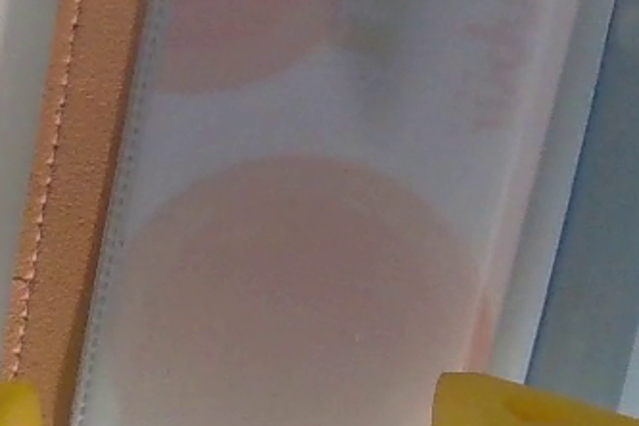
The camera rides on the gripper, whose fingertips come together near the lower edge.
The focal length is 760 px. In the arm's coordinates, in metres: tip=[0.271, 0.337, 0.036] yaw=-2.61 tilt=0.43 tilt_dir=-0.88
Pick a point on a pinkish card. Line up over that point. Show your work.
Pinkish card: pixel (296, 302)
Going straight down, the gripper lands at: (240, 373)
Offset right in the picture ≈ 0.008 m
Offset up in the picture ≈ 0.010 m
Picture right, in the arm's axes = (cos(yaw), sin(yaw)) = (cos(-2.61), sin(-2.61)) = (-0.862, -0.507)
Picture up, in the arm's axes = (-sin(yaw), cos(yaw)) = (0.507, -0.862)
Move = offset right × picture right + offset up × picture up = 0.008 × (-0.862, -0.507) + 0.010 × (0.507, -0.862) = (-0.002, -0.013) m
Goal = tip + move = (0.271, 0.337) + (-0.002, -0.013) = (0.269, 0.324) m
Distance to move = √((-0.002)² + (-0.013)²) = 0.013 m
Lined up to begin with (within 0.02 m)? 0.013 < 0.02, so yes
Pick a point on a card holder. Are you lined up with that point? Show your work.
Card holder: pixel (275, 208)
Going straight down, the gripper lands at: (240, 373)
Offset right in the picture ≈ 0.005 m
Offset up in the picture ≈ 0.024 m
Picture right, in the arm's axes = (cos(yaw), sin(yaw)) = (cos(-2.61), sin(-2.61)) = (-0.862, -0.507)
Picture up, in the arm's axes = (-sin(yaw), cos(yaw)) = (0.507, -0.862)
Move = offset right × picture right + offset up × picture up = 0.005 × (-0.862, -0.507) + 0.024 × (0.507, -0.862) = (0.008, -0.023) m
Goal = tip + move = (0.271, 0.337) + (0.008, -0.023) = (0.279, 0.314) m
Distance to move = √(0.008² + (-0.023)²) = 0.024 m
Lined up (within 0.02 m)? 0.024 ≥ 0.02, so no
